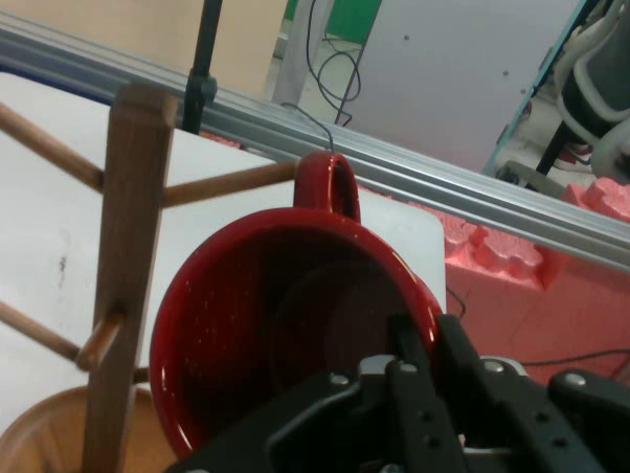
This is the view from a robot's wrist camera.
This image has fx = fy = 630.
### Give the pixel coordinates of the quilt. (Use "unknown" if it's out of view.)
unknown

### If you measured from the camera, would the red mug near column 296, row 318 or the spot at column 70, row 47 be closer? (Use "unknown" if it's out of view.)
Between the red mug near column 296, row 318 and the spot at column 70, row 47, the one closer to the camera is the red mug near column 296, row 318.

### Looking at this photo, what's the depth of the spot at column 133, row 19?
The spot at column 133, row 19 sits 97.7 centimeters from the camera.

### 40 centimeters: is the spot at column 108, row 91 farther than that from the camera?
Yes.

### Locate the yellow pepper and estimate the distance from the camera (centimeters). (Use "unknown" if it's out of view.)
unknown

